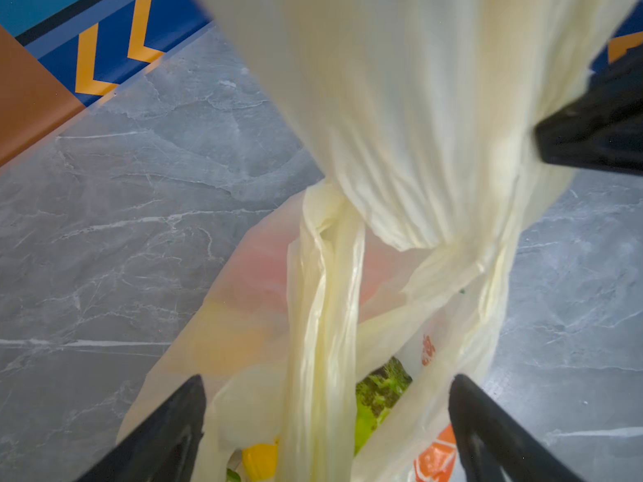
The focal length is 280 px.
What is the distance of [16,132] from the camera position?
0.369 metres

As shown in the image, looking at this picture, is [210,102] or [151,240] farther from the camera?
[210,102]

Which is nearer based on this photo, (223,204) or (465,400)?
(465,400)

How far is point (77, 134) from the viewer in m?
0.368

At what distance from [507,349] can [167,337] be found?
1.149 ft

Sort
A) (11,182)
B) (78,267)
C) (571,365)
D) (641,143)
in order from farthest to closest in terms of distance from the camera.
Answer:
(11,182) → (78,267) → (571,365) → (641,143)

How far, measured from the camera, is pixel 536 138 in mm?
85

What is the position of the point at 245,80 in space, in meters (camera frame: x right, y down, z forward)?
(-0.107, -0.212, 0.388)

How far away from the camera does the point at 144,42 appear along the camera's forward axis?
15.95 inches

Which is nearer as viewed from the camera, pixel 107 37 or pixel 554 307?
pixel 554 307

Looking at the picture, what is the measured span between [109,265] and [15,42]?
0.851ft

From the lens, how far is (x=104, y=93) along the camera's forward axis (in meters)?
0.411

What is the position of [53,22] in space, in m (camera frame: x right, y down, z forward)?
(-0.314, -0.240, 0.327)

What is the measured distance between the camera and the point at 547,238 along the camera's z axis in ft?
1.024

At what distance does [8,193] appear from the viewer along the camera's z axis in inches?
13.59

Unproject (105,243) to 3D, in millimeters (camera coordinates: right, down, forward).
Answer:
(-245, 3, 323)

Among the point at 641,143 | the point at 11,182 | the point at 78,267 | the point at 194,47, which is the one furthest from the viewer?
the point at 194,47

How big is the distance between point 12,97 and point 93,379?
33.6 centimetres

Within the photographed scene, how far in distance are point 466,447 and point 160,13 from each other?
55.3 cm

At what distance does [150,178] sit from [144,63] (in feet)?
0.672

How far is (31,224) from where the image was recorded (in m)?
0.332

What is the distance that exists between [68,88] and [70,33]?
0.215 feet

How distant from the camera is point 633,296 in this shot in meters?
0.292
